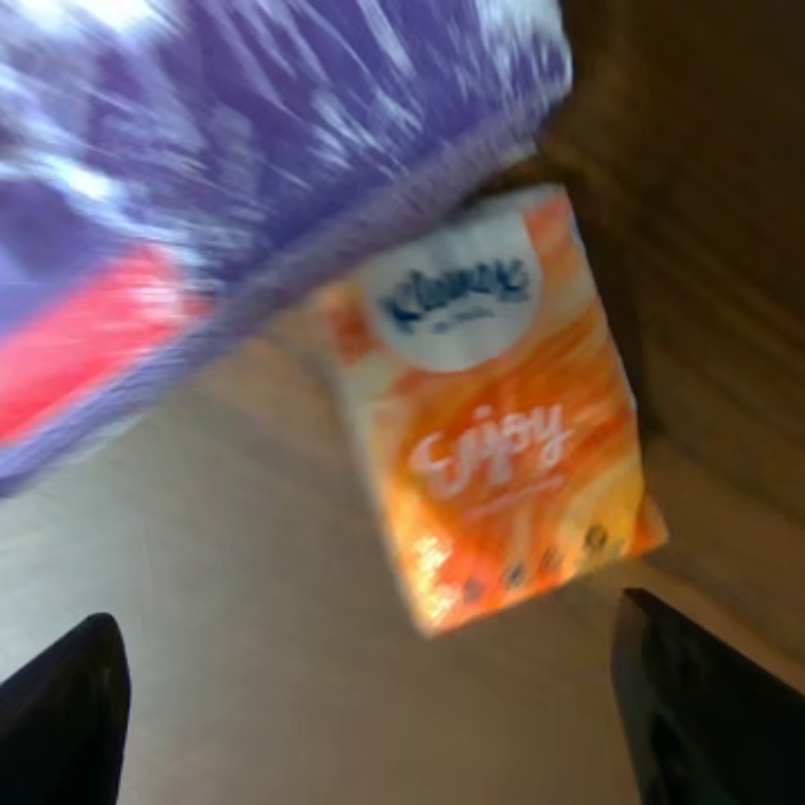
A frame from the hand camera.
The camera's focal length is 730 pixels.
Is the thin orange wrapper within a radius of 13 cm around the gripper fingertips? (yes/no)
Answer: yes
